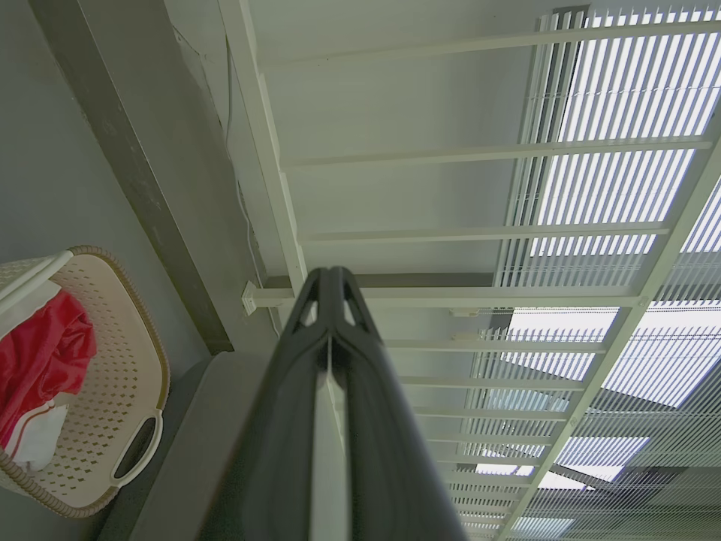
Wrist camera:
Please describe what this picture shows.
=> The picture shows a dark gripper extending into the centre of the view, with a perforated basket holding red and white fabric on the left and a pale metal framework beside bright slatted openings on the right.
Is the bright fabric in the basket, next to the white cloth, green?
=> No, the bright fabric beside the white cloth is red.
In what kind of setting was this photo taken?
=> It appears to be a plain walled space with a metal framework and slatted openings that let in daylight.
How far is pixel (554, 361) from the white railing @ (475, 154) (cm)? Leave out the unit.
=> 77.7
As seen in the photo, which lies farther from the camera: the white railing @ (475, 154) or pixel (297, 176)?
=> pixel (297, 176)
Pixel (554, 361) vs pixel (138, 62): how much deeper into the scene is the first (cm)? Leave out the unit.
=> 62.0
